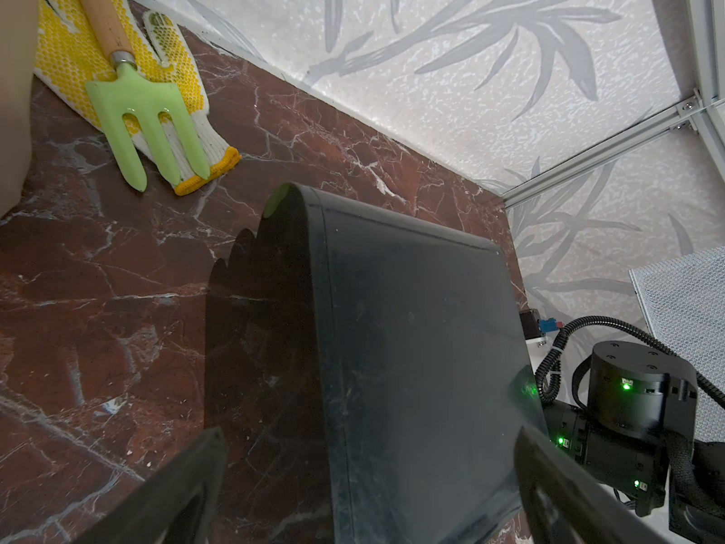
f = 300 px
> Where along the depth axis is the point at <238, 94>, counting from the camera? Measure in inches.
14.0
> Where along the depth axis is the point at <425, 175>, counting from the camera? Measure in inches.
22.3
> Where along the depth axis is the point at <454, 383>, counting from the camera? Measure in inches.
7.6
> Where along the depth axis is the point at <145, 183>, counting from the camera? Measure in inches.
10.5
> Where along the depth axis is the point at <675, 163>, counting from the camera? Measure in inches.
23.1
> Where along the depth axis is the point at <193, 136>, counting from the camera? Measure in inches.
11.6
